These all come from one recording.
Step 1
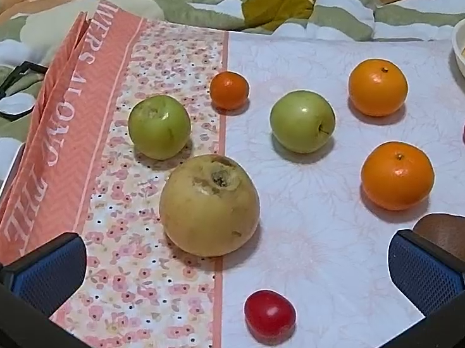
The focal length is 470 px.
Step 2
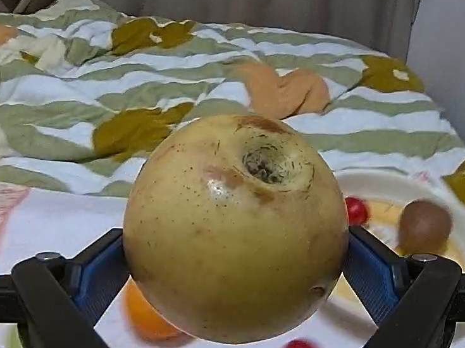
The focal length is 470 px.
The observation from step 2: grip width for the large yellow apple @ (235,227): 0.064 m
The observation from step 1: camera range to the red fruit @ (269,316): 0.279 m
